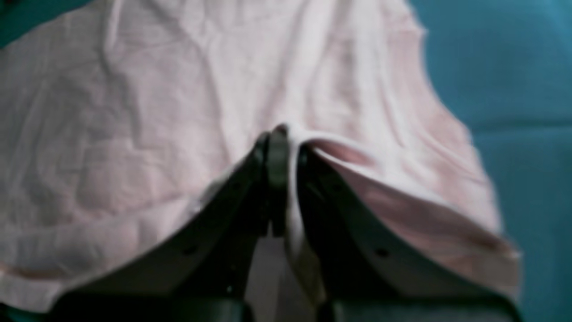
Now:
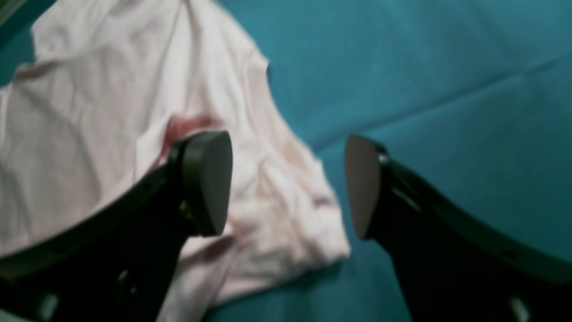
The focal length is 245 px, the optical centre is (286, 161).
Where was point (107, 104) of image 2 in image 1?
[238, 36]
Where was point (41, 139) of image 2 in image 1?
[164, 54]
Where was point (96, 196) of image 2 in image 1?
[215, 120]
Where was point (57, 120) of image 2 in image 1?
[184, 40]
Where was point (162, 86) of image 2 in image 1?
[301, 31]
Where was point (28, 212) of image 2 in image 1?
[141, 118]
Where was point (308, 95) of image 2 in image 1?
[464, 74]
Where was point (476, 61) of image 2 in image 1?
out of view
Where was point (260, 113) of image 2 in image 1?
[406, 80]
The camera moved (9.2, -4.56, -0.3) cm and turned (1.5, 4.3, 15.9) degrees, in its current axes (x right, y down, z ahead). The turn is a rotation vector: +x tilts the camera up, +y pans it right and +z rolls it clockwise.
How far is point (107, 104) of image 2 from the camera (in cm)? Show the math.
In image 1: (238, 36)
Lens distortion: small
Corrected for the turn = (238, 36) rotated by (-1.5, -4.3, -15.9) degrees = (187, 62)
Parallax in x = 187 - 107 = 80 px
Pixels from centre = 187 - 286 = -99 px
Depth = (focal length * move right - pixels from centre * move ahead) / parallax = (245 * 9.2 - (-99) * (-0.3)) / 80 = (2254 - 29.7) / 80 = 2224.3 / 80 = 27.8 cm
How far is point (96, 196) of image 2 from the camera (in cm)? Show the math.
In image 1: (215, 120)
Lens distortion: small
Corrected for the turn = (215, 120) rotated by (-1.5, -4.3, -15.9) degrees = (187, 150)
Parallax in x = 187 - 96 = 91 px
Pixels from centre = 187 - 286 = -99 px
Depth = (focal length * move right - pixels from centre * move ahead) / parallax = (245 * 9.2 - (-99) * (-0.3)) / 91 = (2254 - 29.7) / 91 = 2224.3 / 91 = 24.4 cm
